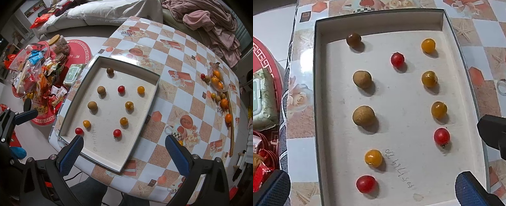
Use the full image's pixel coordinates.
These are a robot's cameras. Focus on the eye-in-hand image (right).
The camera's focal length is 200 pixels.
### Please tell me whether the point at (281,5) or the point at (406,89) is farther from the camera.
the point at (281,5)

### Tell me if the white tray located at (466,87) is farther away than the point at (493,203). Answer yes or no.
yes

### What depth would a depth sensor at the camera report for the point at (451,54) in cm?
29.9 cm

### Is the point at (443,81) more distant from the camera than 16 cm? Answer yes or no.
yes

